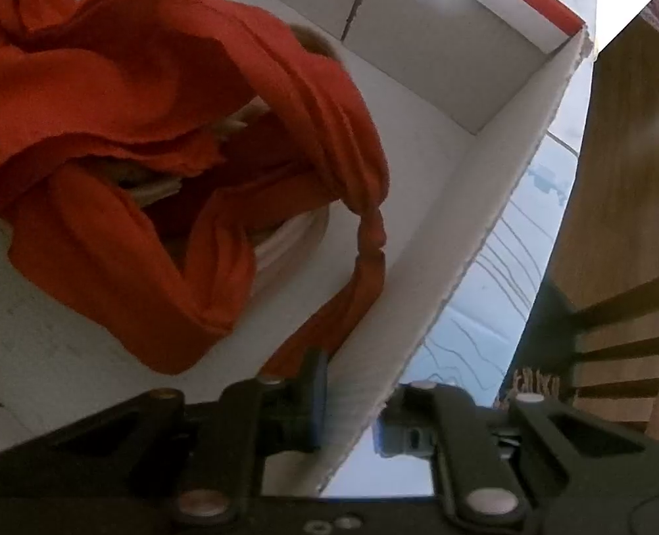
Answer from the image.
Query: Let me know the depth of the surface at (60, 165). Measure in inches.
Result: about 5.1 in
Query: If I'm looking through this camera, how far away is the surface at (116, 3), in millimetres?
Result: about 134 mm
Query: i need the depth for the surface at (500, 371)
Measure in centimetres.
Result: about 23.9 cm
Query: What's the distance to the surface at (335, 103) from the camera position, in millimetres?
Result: about 163 mm
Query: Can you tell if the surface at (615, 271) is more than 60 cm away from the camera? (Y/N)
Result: Y
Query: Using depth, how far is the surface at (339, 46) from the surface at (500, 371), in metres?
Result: about 0.210 m
